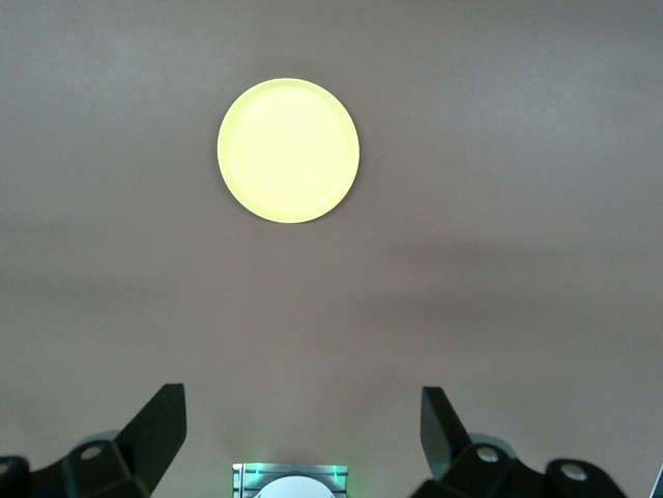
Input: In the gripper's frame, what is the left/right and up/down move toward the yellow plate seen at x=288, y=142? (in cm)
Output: 4.6 cm left, then 15.9 cm up
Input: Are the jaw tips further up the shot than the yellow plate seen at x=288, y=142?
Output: no
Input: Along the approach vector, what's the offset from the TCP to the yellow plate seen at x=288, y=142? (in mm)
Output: 392 mm
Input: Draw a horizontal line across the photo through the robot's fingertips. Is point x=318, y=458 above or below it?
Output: below
